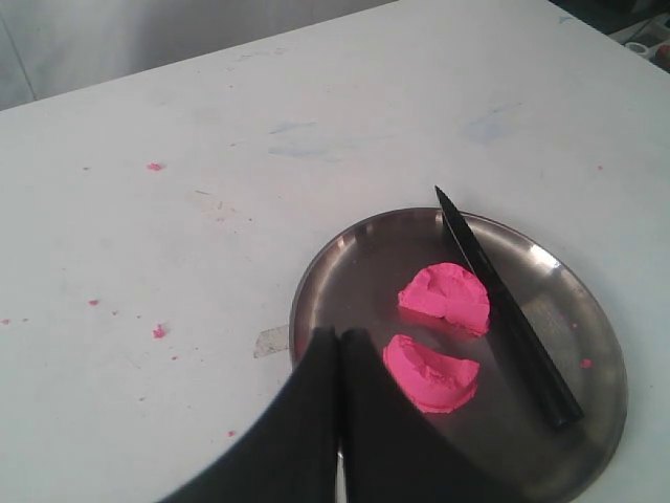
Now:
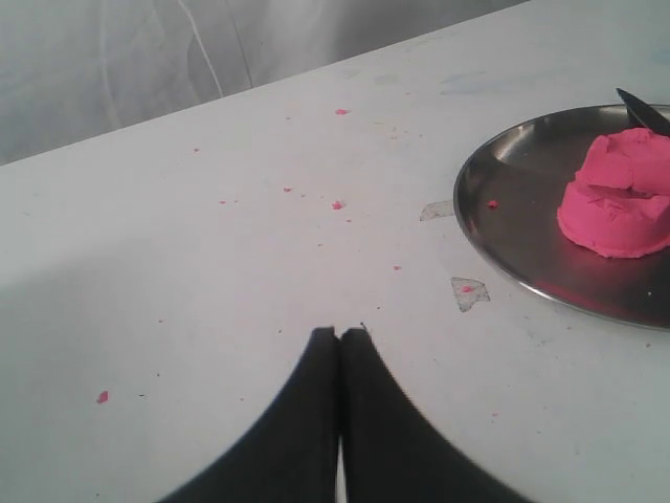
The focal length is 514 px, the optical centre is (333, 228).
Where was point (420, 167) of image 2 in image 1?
[251, 272]
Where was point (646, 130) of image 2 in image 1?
[460, 267]
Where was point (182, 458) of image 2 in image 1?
out of view
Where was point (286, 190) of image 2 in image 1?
[91, 302]
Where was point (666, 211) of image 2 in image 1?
[474, 377]
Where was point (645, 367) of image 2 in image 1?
out of view
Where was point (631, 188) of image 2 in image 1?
[444, 318]
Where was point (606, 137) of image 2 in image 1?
[427, 271]
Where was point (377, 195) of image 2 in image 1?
[205, 316]
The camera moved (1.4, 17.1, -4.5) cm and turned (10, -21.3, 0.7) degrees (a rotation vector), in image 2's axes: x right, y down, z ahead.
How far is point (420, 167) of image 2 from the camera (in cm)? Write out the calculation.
Match in image 1: (251, 272)
Lens distortion: small
Without the rotation = (251, 272) rotated by (-10, 21.3, -0.7) degrees = (447, 367)
Parallax in y = 367 - 167 = 200 px
Pixels from centre = 367 - 228 = 139 px
Depth = (focal length * move down - pixels from centre * move ahead) / parallax = (514 * 17.1 - 139 * (-4.5)) / 200 = (8789.4 - (-625.5)) / 200 = 9414.9 / 200 = 47.1 cm
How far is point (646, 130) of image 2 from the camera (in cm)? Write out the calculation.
Match in image 1: (460, 267)
Lens distortion: small
Without the rotation = (460, 267) rotated by (-10, 21.3, -0.7) degrees = (706, 374)
Parallax in y = 374 - 130 = 244 px
Pixels from centre = 374 - 228 = 146 px
Depth = (focal length * move down - pixels from centre * move ahead) / parallax = (514 * 17.1 - 146 * (-4.5)) / 244 = (8789.4 - (-657)) / 244 = 9446.4 / 244 = 38.7 cm
